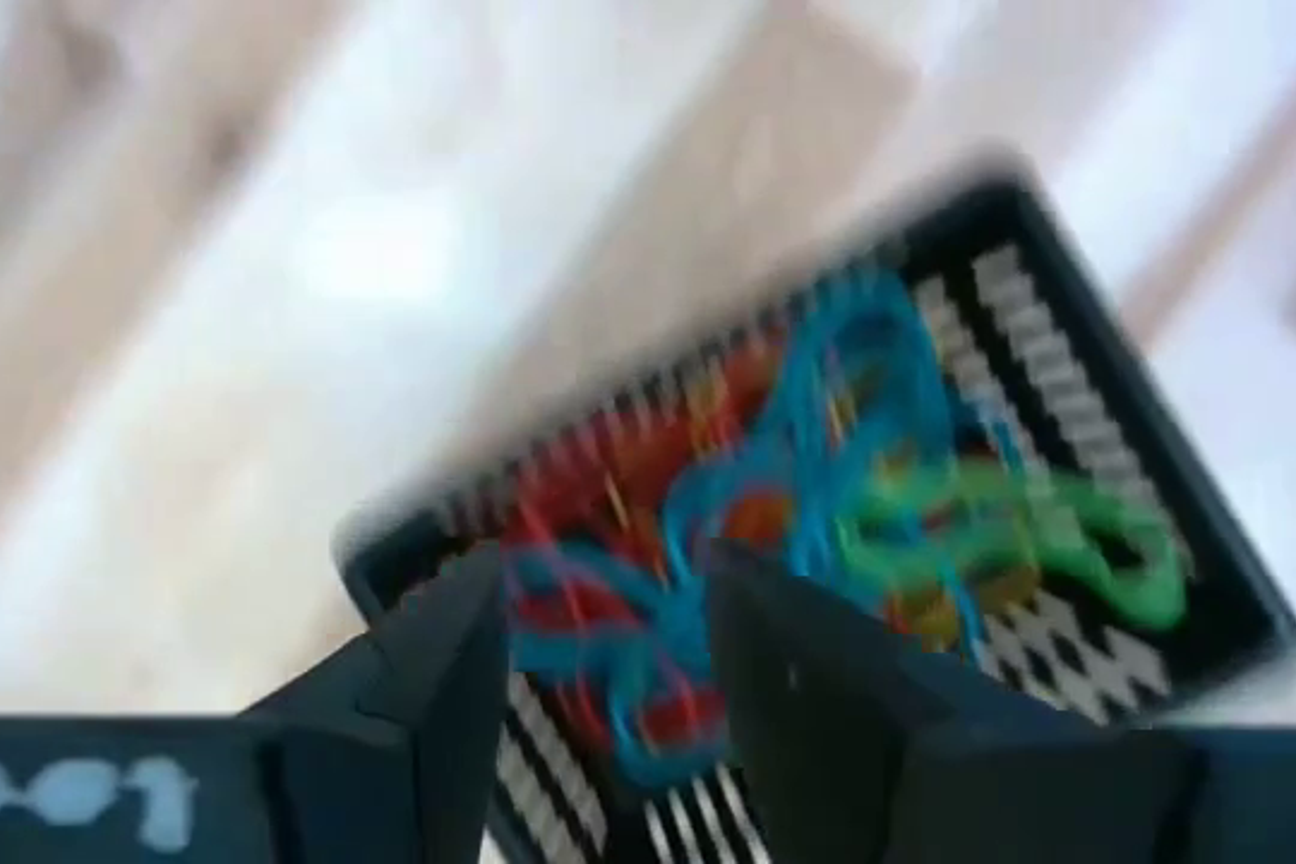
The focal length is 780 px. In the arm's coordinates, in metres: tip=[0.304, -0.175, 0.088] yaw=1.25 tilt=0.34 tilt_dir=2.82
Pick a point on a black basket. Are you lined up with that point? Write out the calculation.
Black basket: at (1035, 356)
Spot straight below the gripper: (586, 517)
Error right in the image: about 0.095 m
Error up in the image: about 0.036 m
Image right, in the arm's axes = (cos(yaw), sin(yaw)) = (cos(1.25), sin(1.25)) = (0.315, 0.949)
Image up, in the arm's axes = (-sin(yaw), cos(yaw)) = (-0.949, 0.315)
Move = error right * image right + error up * image up = 0.095 * (0.315, 0.949) + 0.036 * (-0.949, 0.315) = (-0.004, 0.101) m
New position = tip + move = (0.304, -0.175) + (-0.004, 0.101) = (0.300, -0.074) m
Distance to move = sqrt((-0.004)^2 + 0.101^2) = 0.101 m
Lined up (within 0.02 m)? 0.101 >= 0.02, so no
